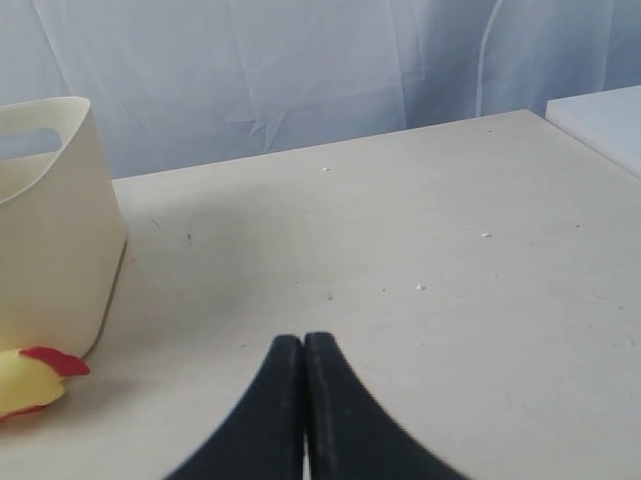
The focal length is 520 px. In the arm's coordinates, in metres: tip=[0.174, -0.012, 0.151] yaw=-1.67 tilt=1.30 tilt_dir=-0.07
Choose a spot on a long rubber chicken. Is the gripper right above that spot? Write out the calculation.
Long rubber chicken: at (5, 384)
Going straight down, the gripper lands: below the picture
Offset right in the picture: about -0.202 m
Offset up in the picture: about 0.141 m
Picture right, in the arm's axes = (cos(yaw), sin(yaw)) = (cos(-1.67), sin(-1.67)) = (-0.099, -0.995)
Picture up, in the arm's axes = (-sin(yaw), cos(yaw)) = (0.995, -0.099)
Move = offset right * picture right + offset up * picture up = -0.202 * (-0.099, -0.995) + 0.141 * (0.995, -0.099) = (0.160, 0.187) m
New position = tip + move = (0.174, -0.012) + (0.160, 0.187) = (0.334, 0.175) m
Length of the move = sqrt(0.160^2 + 0.187^2) = 0.246 m
Lined up (within 0.02 m)? 0.246 >= 0.02, so no
